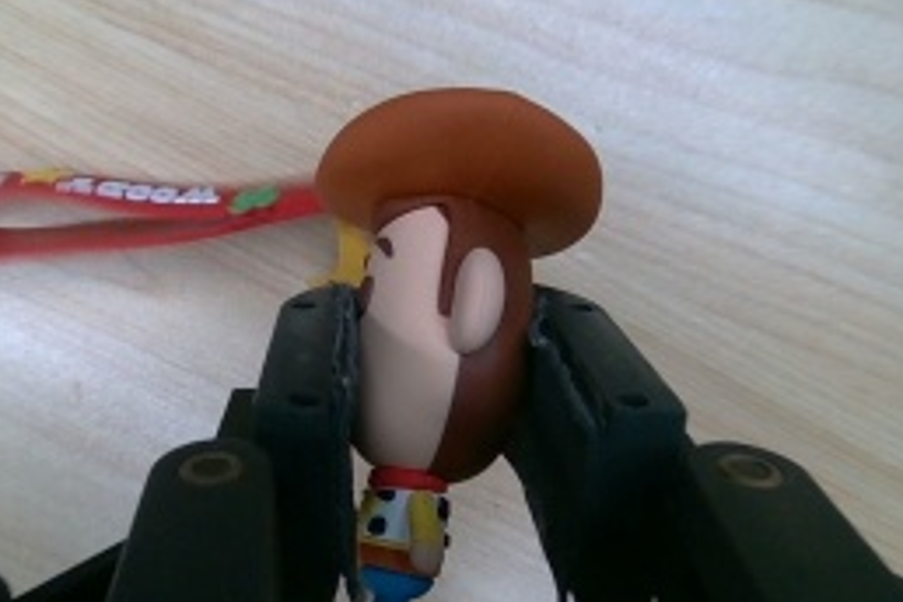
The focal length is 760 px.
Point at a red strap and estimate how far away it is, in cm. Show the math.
Pixel: (169, 211)
Opposite edges: (105, 176), (105, 250)
Size in the image = 250 − 176 = 74 px
Actual size ≈ 1.6 cm
Depth = focal length × actual size / size in the image = 760 × 1.6 / 74 = 16.4 cm
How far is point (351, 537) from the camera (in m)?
0.084
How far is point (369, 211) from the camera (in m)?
0.112
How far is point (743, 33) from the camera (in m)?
0.166
